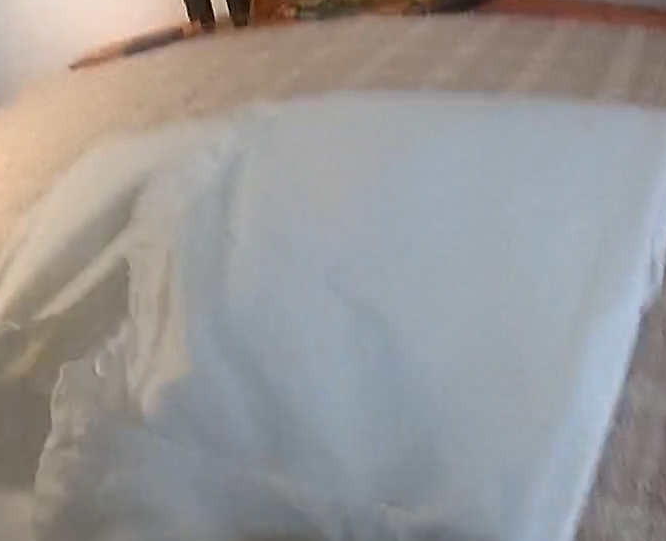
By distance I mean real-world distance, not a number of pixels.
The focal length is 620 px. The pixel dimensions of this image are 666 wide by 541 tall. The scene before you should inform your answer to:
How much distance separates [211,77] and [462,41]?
0.174 meters

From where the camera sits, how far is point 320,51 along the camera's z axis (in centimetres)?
40.8

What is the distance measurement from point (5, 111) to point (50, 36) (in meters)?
0.188

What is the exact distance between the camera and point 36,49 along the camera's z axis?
2.384 ft

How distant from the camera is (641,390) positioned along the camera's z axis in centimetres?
16.8

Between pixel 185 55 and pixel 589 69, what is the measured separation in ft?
1.050

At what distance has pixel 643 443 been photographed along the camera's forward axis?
0.156 meters

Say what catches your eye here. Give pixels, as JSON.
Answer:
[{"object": "cream-white garment", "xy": [405, 283]}]

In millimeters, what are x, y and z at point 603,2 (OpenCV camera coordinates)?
(189, -212, 403)

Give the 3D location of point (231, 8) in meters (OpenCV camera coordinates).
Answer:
(-0.095, -0.239, 0.519)

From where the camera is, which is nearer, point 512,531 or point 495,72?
point 512,531

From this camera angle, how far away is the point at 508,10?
16.03 inches

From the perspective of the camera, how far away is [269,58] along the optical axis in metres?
0.422

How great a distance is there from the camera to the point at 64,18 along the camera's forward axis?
0.668 meters

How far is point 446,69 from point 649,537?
0.927ft

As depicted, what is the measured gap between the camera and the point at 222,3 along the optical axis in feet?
1.729
